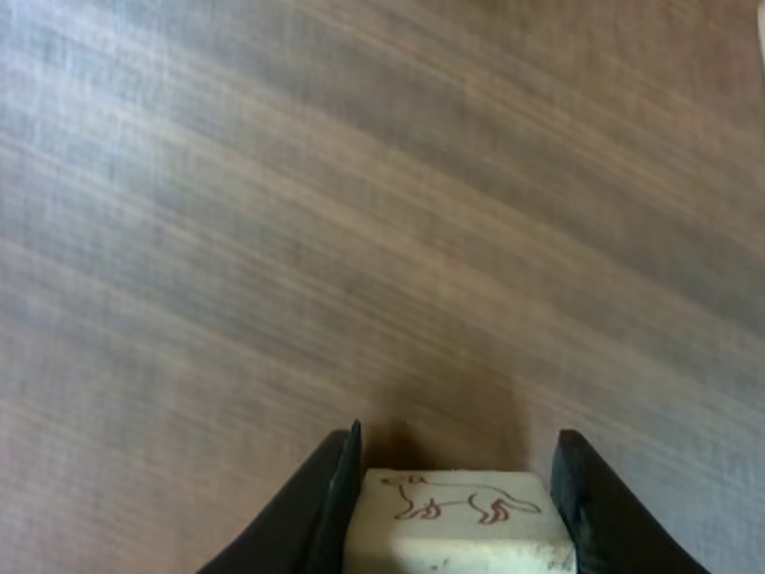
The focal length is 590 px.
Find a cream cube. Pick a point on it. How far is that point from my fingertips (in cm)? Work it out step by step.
Where the fingertips would meet: pixel (457, 461), depth ~ 9.5 cm
Cream cube: pixel (458, 522), depth ~ 7.8 cm
Forward = object depth - fingertip depth = 7.8 - 9.5 = -1.7 cm
Right of the fingertips ~ 0.0 cm
Down from the fingertips ~ 0.2 cm
Distance = sqrt(forward**2 + right**2 + down**2) = sqrt((-1.7)**2 + 0.0**2 + 0.2**2) = 1.7 cm
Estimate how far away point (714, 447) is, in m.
0.111
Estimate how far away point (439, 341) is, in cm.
10.5
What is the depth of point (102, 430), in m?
0.099
